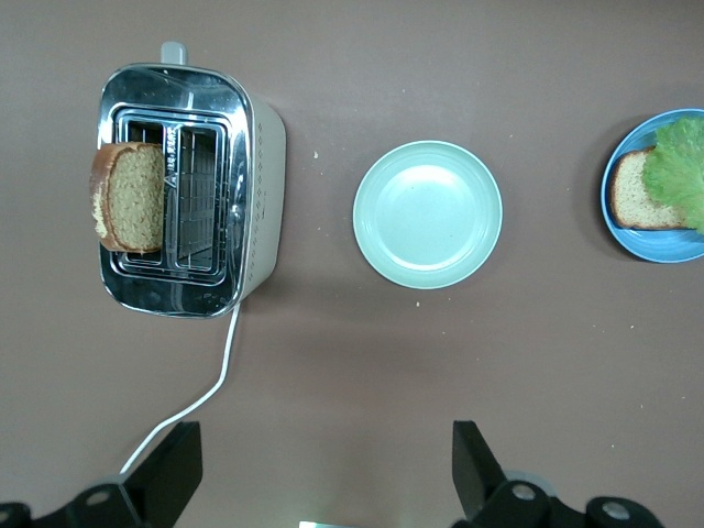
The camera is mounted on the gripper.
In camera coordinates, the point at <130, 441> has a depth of 67.9 cm.
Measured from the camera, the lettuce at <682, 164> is 52.6 cm away.
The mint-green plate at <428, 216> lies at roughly 58.6 cm from the camera.
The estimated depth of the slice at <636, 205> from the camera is 55.6 cm.
